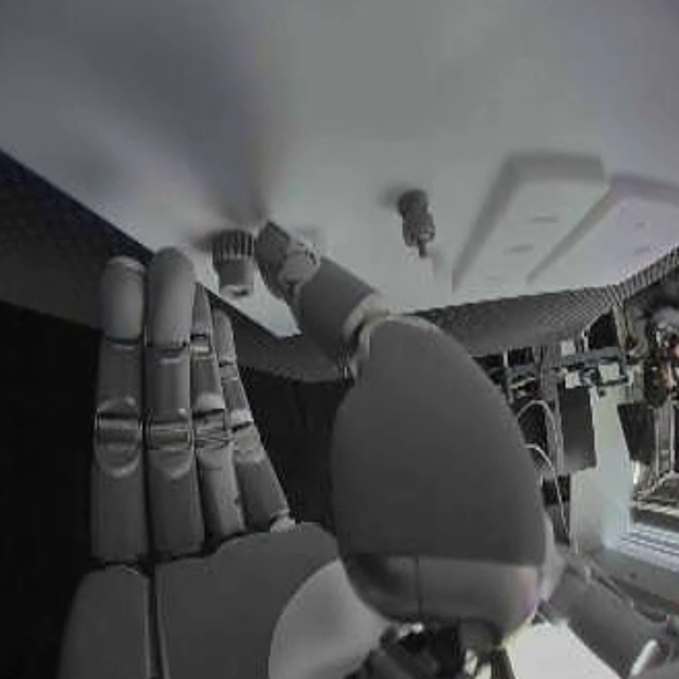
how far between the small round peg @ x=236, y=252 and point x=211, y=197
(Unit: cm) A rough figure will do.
It's about 2 cm.
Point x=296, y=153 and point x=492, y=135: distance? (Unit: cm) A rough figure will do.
About 7 cm, straight-line.
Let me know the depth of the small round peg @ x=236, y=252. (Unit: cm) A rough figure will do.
Looks like 11 cm.
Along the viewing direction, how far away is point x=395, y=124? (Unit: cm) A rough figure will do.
The depth is 8 cm.
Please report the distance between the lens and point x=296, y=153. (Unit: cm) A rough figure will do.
Maybe 9 cm.
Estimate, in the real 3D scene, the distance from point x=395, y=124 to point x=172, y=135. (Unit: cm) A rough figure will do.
Around 7 cm.
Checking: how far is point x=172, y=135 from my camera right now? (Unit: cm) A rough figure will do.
Somewhere near 7 cm.
